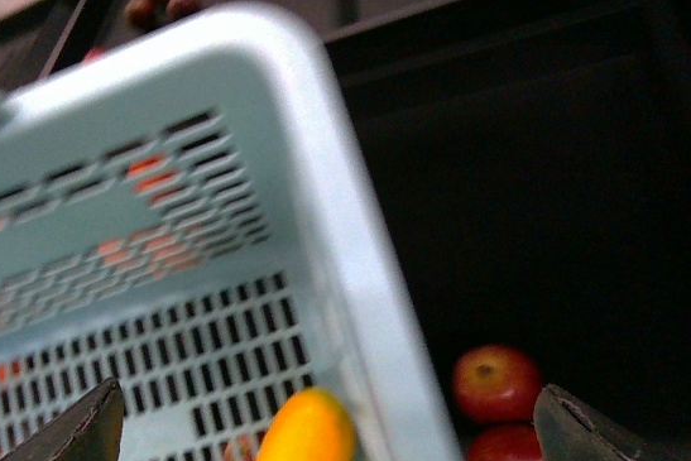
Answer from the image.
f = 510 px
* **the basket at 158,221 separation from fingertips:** 0.21 meters.
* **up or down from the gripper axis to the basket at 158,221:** Down.
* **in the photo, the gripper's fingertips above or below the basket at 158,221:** Below.
